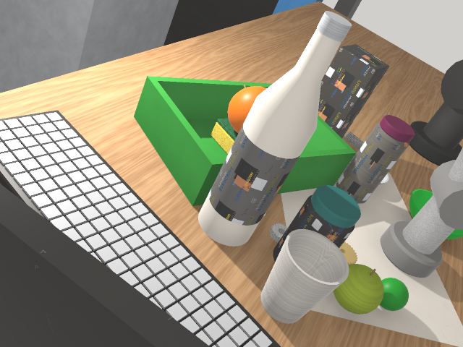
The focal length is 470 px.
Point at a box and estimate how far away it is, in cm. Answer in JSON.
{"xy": [348, 86], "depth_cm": 81.2}
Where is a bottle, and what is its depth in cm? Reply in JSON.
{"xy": [270, 141], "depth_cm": 51.2}
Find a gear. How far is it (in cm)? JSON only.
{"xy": [277, 231], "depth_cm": 65.2}
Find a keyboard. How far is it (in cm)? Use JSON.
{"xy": [118, 227], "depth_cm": 53.3}
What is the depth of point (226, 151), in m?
0.761
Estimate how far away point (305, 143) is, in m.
0.527
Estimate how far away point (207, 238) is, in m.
0.602
